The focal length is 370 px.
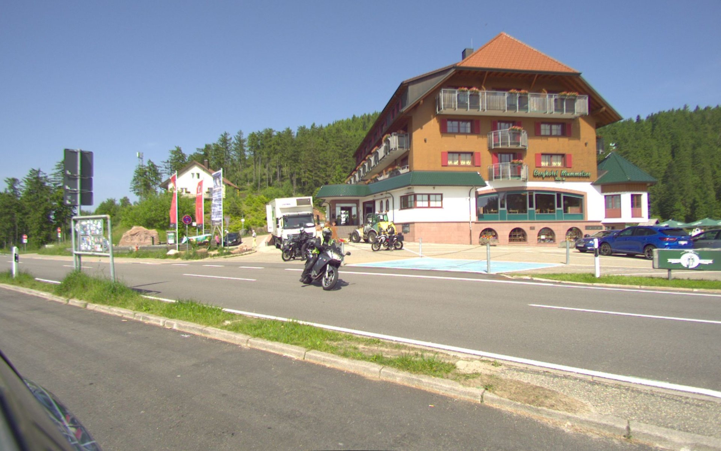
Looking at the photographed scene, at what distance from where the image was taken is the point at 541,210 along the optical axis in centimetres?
4075

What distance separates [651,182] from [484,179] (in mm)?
15263

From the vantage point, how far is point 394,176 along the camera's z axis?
117 feet

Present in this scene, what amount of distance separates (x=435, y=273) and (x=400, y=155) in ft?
81.2

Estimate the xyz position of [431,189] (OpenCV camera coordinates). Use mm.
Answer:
(6523, -2871, 32071)

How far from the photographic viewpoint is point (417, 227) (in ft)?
105

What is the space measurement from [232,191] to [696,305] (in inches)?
2641

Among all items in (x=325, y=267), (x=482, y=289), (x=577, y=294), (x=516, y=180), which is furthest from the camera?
(x=516, y=180)

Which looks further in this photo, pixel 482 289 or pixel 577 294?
pixel 482 289

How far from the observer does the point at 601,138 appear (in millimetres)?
36796

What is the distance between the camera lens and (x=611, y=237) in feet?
67.2

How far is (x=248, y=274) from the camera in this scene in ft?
46.3

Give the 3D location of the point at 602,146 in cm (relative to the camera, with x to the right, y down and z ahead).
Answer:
(2429, -740, 3680)

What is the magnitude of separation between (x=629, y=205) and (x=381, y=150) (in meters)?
23.6

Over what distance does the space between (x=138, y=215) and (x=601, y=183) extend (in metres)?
51.6

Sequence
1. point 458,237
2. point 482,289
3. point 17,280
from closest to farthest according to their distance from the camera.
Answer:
point 482,289 → point 17,280 → point 458,237

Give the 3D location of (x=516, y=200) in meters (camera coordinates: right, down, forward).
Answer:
(17.52, -2.52, 40.75)

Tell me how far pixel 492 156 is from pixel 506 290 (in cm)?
2775

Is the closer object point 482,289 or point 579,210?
point 482,289

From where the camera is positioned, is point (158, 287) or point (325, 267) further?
point (158, 287)

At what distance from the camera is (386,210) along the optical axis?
36852mm

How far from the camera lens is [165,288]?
10.2 metres

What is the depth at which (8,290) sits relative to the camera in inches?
420
